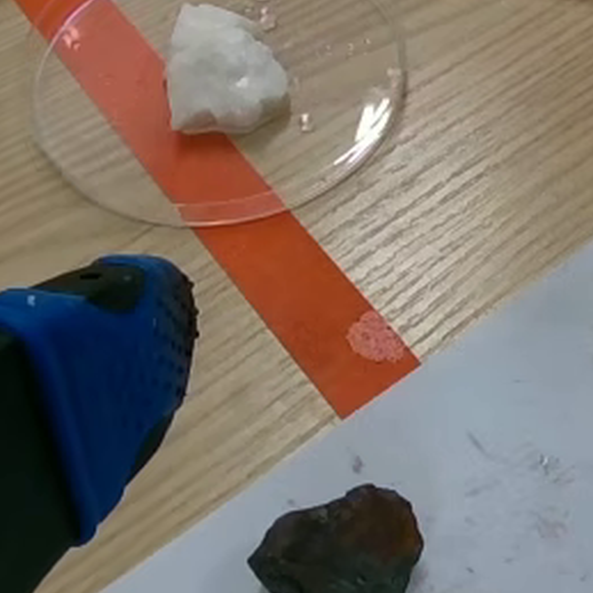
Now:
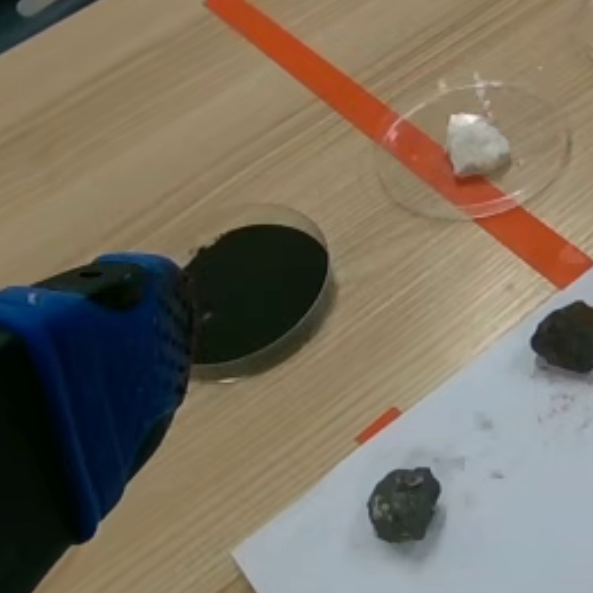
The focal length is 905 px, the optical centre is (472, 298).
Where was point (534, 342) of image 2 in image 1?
[259, 566]
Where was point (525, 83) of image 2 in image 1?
out of view
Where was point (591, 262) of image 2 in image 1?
[412, 359]
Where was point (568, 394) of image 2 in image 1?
out of view
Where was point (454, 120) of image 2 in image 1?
[186, 17]
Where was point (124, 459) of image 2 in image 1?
on the gripper
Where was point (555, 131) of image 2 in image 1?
[382, 63]
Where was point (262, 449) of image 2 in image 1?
out of view
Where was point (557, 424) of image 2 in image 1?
out of view
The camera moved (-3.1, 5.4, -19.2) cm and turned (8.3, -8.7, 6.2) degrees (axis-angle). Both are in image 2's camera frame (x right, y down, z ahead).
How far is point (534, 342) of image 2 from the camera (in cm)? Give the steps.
Same point in image 1: (259, 566)
Lens distortion: small
With the camera's turn undone = (259, 566) rotated by (-8.3, 8.7, -6.2) degrees = (430, 723)
Disparity in y = 723 − 342 = 381 px
Pixels from centre = 723 − 298 = 425 px
Depth = (focal length × move down − pixels from centre × move ahead) / disparity = (905 × 5.4 − 425 × (-19.2)) / 381 = (4887 − (-8160)) / 381 = 13047 / 381 = 34.2 cm
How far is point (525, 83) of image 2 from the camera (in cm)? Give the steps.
Same point in image 1: out of view, so can't triangulate
Depth ≈ 45.1 cm
